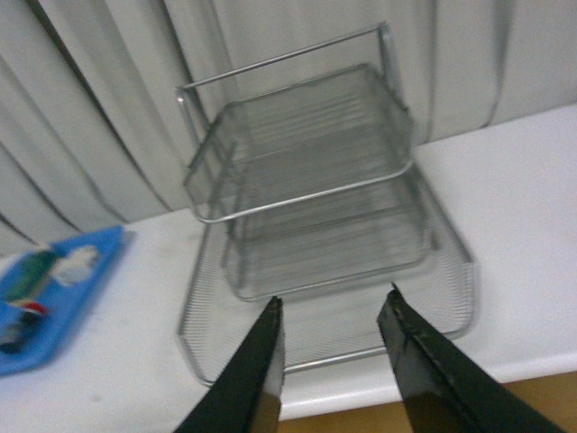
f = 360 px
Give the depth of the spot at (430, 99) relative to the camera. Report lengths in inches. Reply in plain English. The z-distance from the camera to the spot at (430, 99) is 25.0 inches.
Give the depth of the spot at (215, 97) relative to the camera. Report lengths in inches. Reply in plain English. The z-distance from the camera to the spot at (215, 97) is 24.0 inches.
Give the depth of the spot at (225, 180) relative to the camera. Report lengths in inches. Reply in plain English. The z-distance from the camera to the spot at (225, 180) is 22.9 inches.
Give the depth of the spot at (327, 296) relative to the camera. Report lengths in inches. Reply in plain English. The z-distance from the camera to the spot at (327, 296) is 18.0 inches.
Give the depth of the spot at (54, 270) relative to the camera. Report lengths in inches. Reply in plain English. The z-distance from the camera to the spot at (54, 270) is 28.6 inches.
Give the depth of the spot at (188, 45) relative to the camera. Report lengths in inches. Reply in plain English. The z-distance from the camera to the spot at (188, 45) is 21.9 inches.
